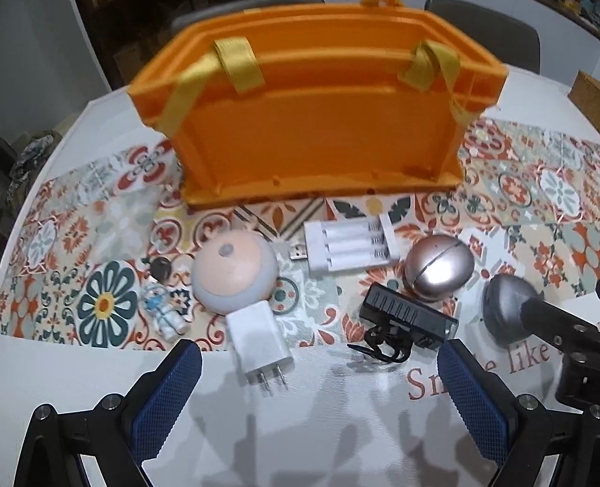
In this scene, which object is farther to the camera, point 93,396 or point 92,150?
point 92,150

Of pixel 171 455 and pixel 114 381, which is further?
pixel 114 381

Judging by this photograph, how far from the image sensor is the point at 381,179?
0.263 m

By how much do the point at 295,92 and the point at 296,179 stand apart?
0.101 metres

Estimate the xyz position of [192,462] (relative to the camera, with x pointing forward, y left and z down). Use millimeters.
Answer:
(163, 88, 167)

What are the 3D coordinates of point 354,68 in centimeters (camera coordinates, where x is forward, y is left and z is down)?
(16.3, -3.4, -11.7)

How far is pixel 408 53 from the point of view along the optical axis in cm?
15.0

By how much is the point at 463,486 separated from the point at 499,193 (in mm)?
298

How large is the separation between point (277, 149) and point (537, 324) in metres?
0.230

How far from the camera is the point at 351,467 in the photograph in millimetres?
156

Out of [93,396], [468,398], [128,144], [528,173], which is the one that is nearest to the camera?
[468,398]

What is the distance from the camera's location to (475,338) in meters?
0.193

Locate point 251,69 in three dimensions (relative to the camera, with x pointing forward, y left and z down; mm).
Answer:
(156, 32, -110)

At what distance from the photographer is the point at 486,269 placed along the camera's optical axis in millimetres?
222

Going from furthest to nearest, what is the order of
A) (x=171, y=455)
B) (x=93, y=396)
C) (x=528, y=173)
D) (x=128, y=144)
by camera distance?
(x=128, y=144) > (x=528, y=173) > (x=93, y=396) > (x=171, y=455)

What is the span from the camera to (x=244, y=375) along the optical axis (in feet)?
0.652

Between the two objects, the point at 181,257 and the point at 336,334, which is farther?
the point at 181,257

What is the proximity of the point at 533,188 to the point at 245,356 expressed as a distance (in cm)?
37.1

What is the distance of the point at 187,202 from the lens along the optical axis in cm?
27.3

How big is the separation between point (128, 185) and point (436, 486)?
454mm

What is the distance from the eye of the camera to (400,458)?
154mm

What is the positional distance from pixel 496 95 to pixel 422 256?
15.1 centimetres

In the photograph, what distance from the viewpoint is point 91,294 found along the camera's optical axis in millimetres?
245
